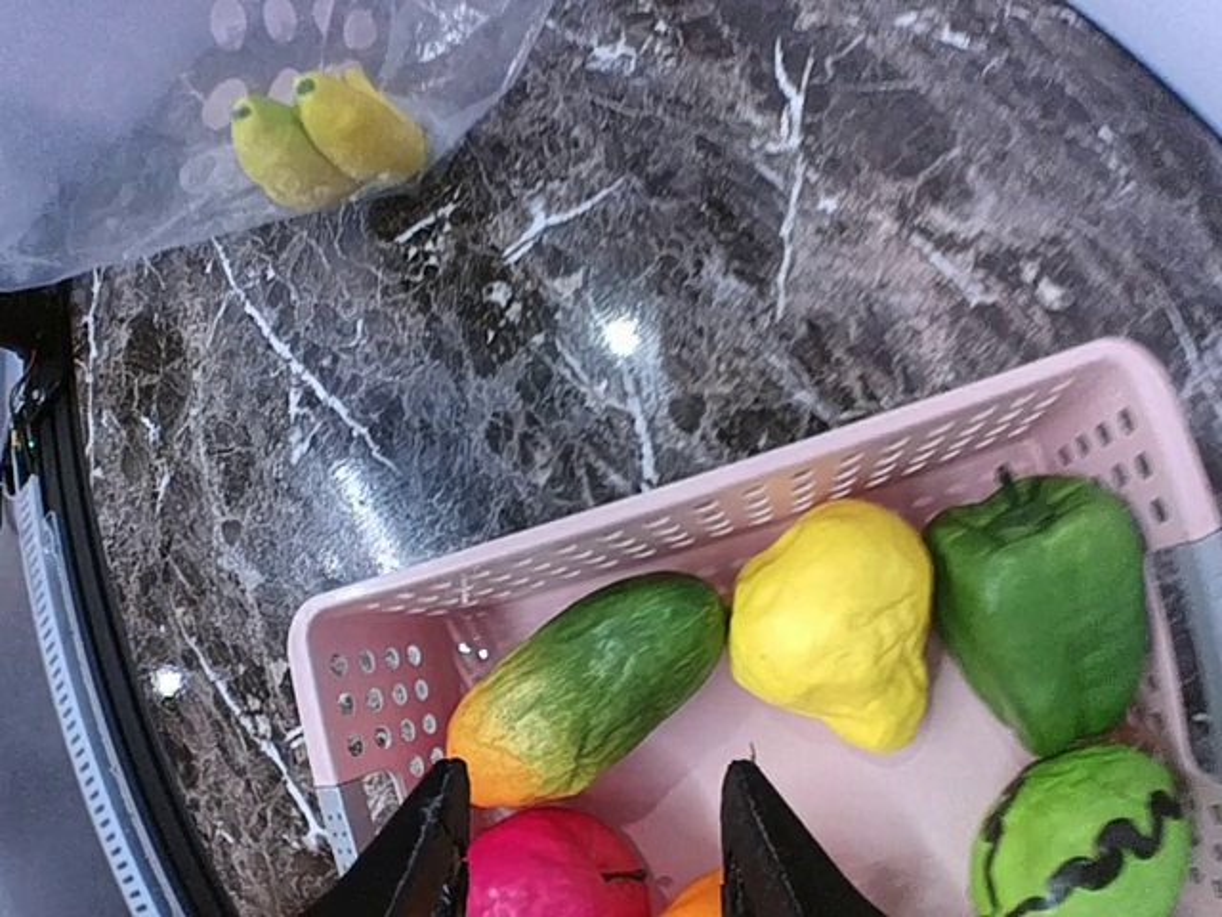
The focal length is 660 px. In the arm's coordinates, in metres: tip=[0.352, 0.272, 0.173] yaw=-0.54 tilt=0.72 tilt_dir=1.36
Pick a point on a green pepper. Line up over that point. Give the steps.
Green pepper: at (1037, 564)
Going straight down, the gripper lands at: (694, 696)
Gap right in the image ~ 0.107 m
Gap up in the image ~ 0.035 m
Image right, in the arm's axes = (cos(yaw), sin(yaw)) = (cos(-0.54), sin(-0.54)) = (0.858, -0.514)
Image up, in the arm's axes = (-sin(yaw), cos(yaw)) = (0.514, 0.858)
Move = gap right * image right + gap up * image up = 0.107 * (0.858, -0.514) + 0.035 * (0.514, 0.858) = (0.110, -0.025) m
New position = tip + move = (0.352, 0.272) + (0.110, -0.025) = (0.462, 0.247) m
Distance to move = sqrt(0.110**2 + (-0.025)**2) = 0.113 m
Lined up before the move (within 0.02 m)? 0.113 >= 0.02, so no
